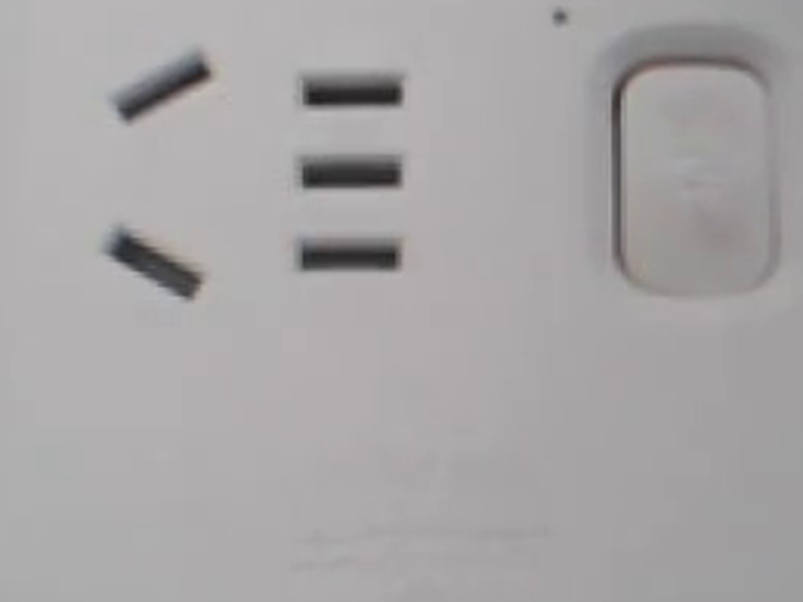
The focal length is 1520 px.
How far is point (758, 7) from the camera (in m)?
0.113
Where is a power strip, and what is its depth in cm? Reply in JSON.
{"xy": [440, 532], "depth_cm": 10.5}
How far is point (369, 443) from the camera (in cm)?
10.6
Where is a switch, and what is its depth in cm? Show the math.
Pixel: (693, 121)
Endpoints: (696, 63), (696, 294)
Span in the image = 294 - 63 = 231 px
Actual span ≈ 1.7 cm
Depth = focal length · actual span / span in the image = 1520 · 1.7 / 231 = 11.2 cm
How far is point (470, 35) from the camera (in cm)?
11.3
